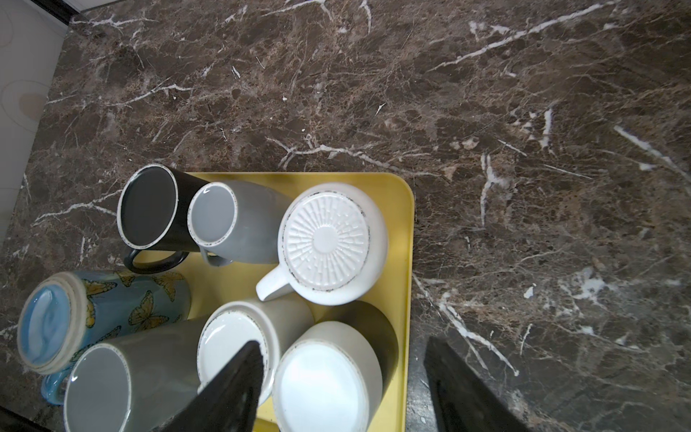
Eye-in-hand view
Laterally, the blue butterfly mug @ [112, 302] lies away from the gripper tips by nine inches to the left.
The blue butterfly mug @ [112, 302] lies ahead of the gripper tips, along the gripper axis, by four inches.
